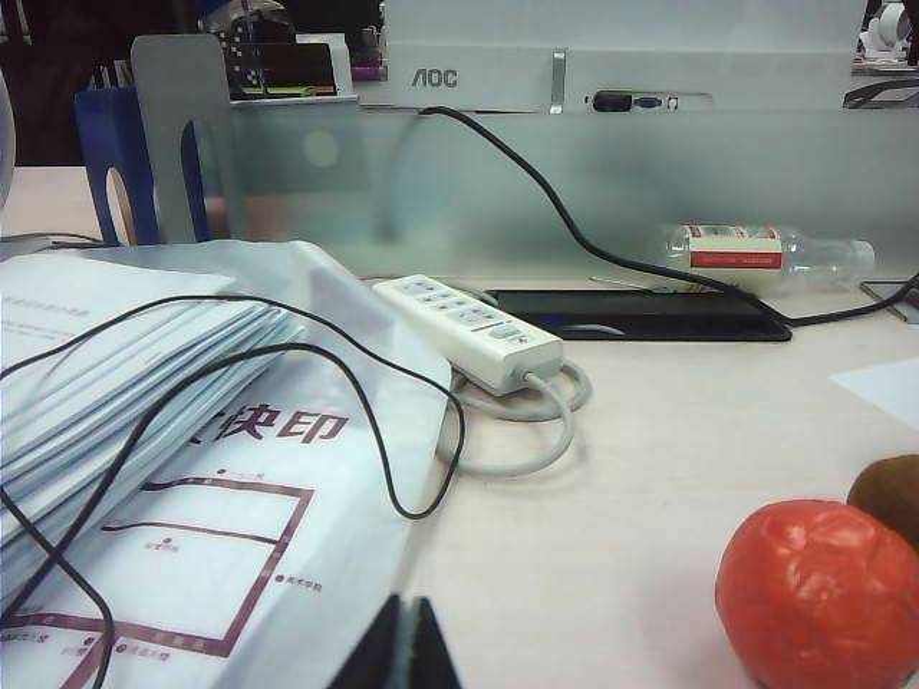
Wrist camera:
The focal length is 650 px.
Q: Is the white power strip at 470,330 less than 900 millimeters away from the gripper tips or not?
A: yes
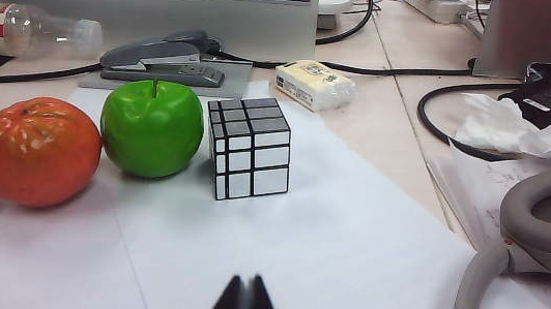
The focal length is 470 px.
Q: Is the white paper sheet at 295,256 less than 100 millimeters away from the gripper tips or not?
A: no
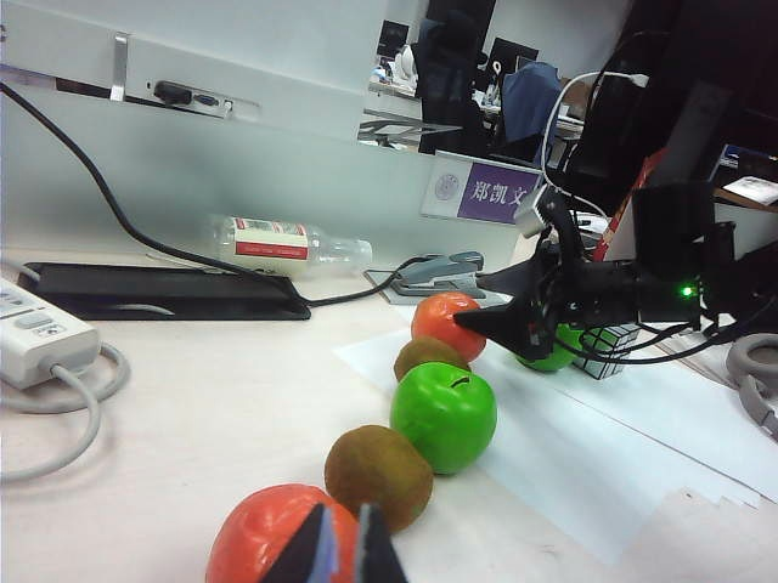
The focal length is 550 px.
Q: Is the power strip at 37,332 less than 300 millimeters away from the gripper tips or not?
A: no
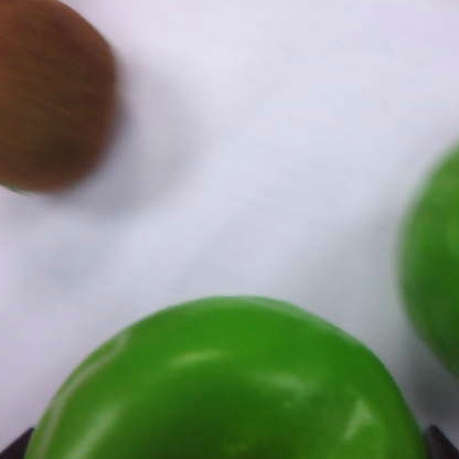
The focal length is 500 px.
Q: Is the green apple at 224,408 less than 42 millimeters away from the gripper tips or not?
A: yes
